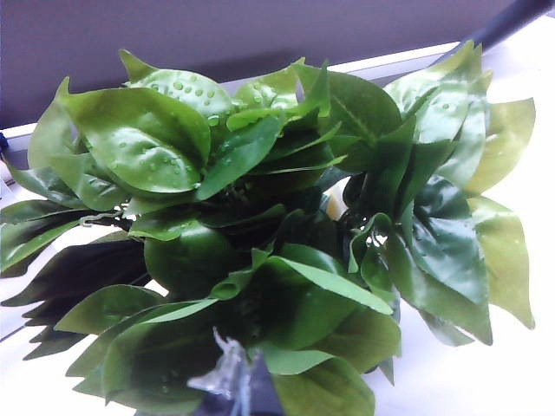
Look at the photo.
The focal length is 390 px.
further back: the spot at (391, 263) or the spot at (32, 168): the spot at (32, 168)
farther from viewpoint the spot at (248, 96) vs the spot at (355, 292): the spot at (248, 96)
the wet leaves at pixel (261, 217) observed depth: 7.2 inches
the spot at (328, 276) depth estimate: 5.8 inches
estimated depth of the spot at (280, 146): 7.0 inches
